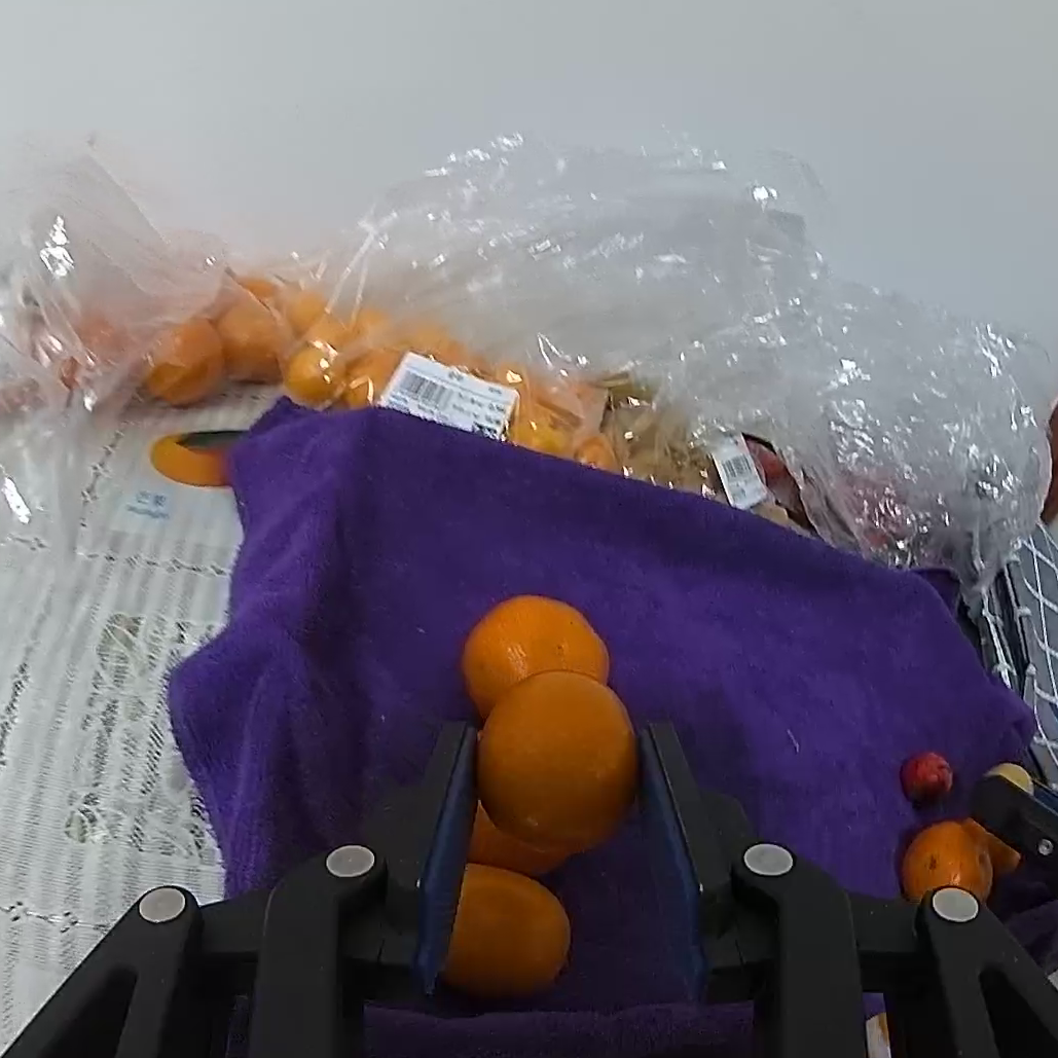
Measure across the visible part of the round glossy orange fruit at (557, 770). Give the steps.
Real size ~ 3.2 cm
Edges: (557, 671), (557, 845)
Apparent size = 845 - 671 = 174 px
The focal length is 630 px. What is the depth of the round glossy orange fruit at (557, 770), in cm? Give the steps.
Depth = focal length * real size / apparent size = 630 * 3.2 / 174 = 11.6 cm
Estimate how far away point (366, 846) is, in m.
0.08
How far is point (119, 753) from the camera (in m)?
0.13
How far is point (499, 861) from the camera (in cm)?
14.0
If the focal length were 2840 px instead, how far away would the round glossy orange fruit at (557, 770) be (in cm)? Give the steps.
Depth = focal length * real size / apparent size = 2840 * 3.2 / 174 = 52.2 cm
